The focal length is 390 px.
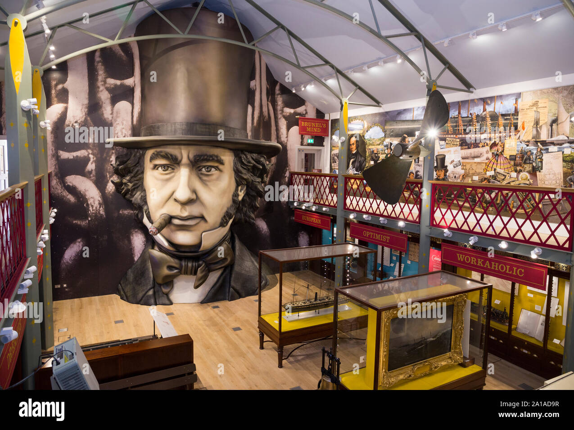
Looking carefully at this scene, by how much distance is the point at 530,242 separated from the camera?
6.82 metres

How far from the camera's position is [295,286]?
12.8m

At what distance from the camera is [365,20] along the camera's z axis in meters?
9.16

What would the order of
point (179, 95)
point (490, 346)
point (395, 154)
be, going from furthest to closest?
point (179, 95) → point (490, 346) → point (395, 154)

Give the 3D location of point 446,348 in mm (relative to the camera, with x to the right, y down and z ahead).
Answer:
(2598, 2169, 6354)

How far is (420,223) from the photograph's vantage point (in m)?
8.92

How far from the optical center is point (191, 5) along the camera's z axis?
11.4m

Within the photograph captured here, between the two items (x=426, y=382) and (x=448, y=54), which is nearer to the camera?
(x=426, y=382)

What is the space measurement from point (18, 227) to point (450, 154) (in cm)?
942

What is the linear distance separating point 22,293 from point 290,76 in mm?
10843

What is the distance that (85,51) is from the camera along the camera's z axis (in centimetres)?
904

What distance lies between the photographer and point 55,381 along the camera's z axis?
3750 millimetres

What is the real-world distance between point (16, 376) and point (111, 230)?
272 inches

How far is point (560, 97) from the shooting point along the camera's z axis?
805cm

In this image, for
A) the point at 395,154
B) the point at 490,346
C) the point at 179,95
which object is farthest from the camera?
the point at 179,95

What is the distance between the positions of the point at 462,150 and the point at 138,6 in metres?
9.10

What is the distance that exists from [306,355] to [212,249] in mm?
4337

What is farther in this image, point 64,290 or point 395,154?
point 64,290

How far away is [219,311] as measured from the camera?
10846 mm

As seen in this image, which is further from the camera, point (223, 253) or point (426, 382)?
point (223, 253)

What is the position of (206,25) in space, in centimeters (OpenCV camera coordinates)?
(-228, -536, 1111)

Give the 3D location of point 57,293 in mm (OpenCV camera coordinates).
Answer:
(-6649, 2279, 11402)

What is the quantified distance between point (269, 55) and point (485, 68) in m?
6.68
